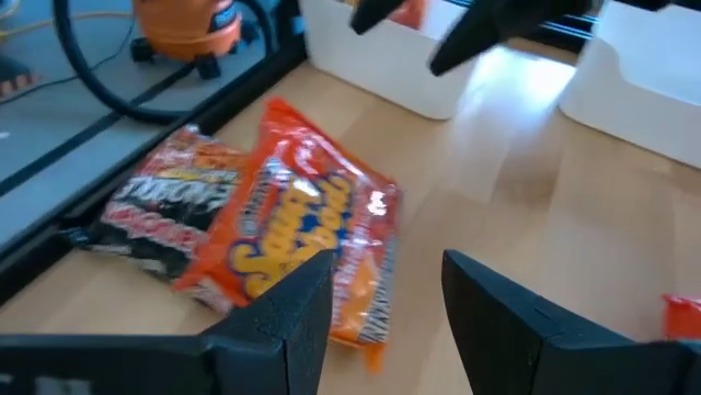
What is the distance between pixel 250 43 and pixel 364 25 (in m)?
1.958

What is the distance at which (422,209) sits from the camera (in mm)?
281

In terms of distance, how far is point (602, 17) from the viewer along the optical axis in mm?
363

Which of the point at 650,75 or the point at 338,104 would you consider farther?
the point at 650,75

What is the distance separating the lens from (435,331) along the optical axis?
22.1 cm

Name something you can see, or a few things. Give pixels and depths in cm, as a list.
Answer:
- orange-red Maruchan packet [296,237]: 18.4 cm

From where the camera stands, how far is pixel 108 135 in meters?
1.449

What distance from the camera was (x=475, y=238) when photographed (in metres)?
0.267

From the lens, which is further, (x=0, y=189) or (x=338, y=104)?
(x=0, y=189)

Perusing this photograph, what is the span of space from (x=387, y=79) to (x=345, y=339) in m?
0.254

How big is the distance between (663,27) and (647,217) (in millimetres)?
247

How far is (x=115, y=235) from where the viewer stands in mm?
218

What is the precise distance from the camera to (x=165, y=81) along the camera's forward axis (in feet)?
5.561

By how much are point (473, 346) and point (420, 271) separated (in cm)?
16.5

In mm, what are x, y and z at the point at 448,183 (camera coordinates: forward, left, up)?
(300, -80, 15)

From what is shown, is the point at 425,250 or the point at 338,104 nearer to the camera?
the point at 425,250

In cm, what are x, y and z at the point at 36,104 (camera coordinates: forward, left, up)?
(155.4, 140.4, 42.7)

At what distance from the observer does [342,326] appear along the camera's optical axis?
0.185m
